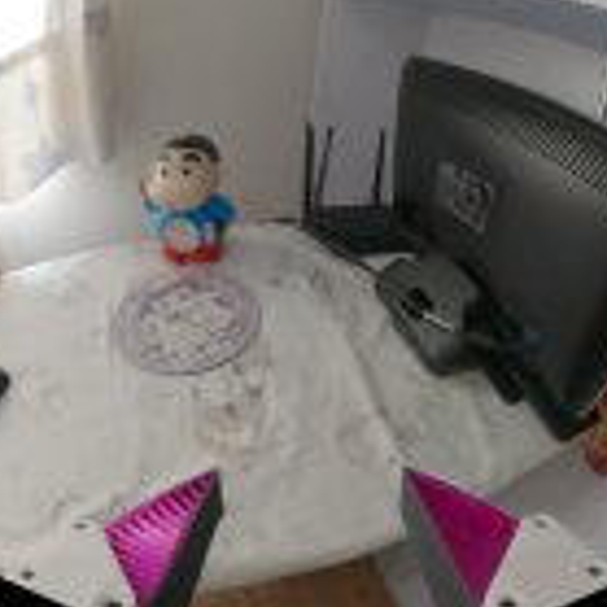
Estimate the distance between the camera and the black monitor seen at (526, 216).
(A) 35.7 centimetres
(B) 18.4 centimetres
A
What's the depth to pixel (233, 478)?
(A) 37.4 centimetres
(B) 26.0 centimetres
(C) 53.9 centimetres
A
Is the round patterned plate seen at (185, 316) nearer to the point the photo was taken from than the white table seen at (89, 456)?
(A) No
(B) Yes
A
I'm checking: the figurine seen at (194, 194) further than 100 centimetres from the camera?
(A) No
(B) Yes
A
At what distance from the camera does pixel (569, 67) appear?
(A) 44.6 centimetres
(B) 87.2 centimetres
A
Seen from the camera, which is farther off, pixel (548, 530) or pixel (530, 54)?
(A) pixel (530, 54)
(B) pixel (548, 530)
A
